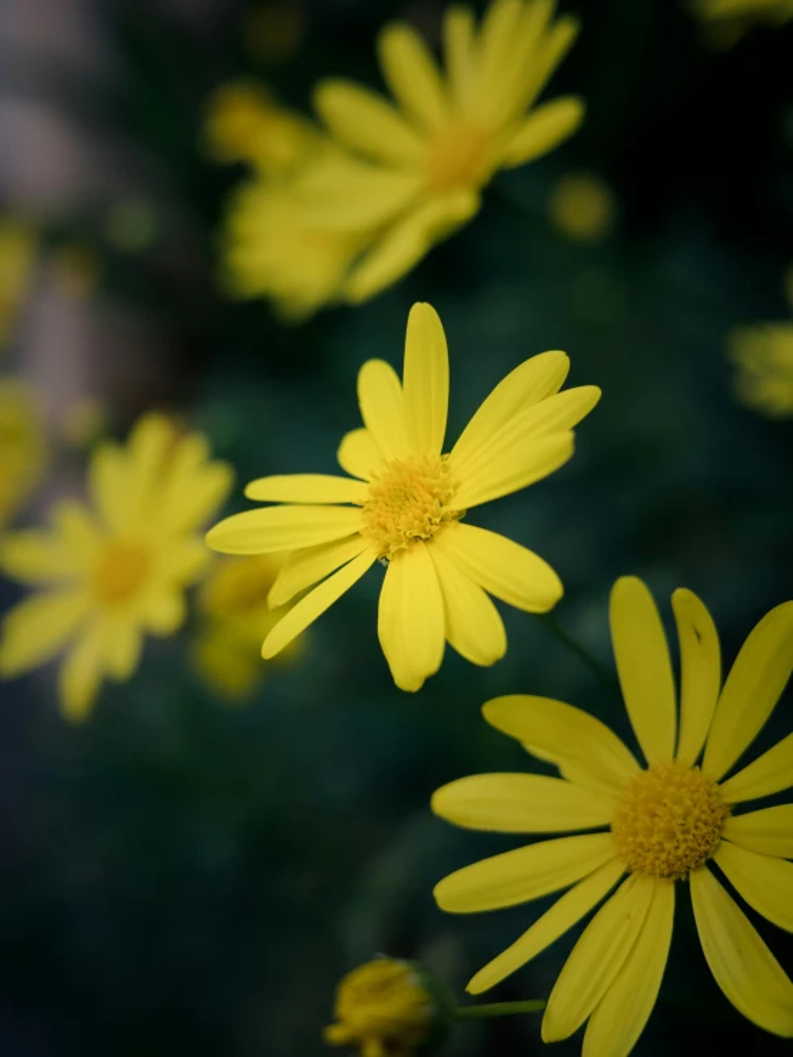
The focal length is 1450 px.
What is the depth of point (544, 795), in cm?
17.4
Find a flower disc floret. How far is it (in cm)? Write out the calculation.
Pixel: (669, 821)
Endpoints: (631, 870), (703, 775)
Apparent size = √((703 − 631)² + (870 − 775)²) = 119 px
True size ≈ 1.4 cm
Depth = focal length × true size ÷ apparent size = 1450 × 1.4 ÷ 119 = 17.1 cm
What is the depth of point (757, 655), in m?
0.165
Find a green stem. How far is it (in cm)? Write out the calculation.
Pixel: (498, 1010)
Endpoints: (454, 1014), (544, 1004)
Apparent size = √((544 − 454)² + (1014 − 1004)²) = 91 px
True size ≈ 1.0 cm
Depth = focal length × true size ÷ apparent size = 1450 × 1.0 ÷ 91 = 15.9 cm
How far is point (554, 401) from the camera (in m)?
0.168
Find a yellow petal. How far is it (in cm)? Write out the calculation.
Pixel: (643, 668)
Endpoints: (626, 576), (662, 761)
Apparent size = √((662 − 626)² + (761 − 576)²) = 188 px
True size ≈ 2.3 cm
Depth = focal length × true size ÷ apparent size = 1450 × 2.3 ÷ 188 = 17.7 cm
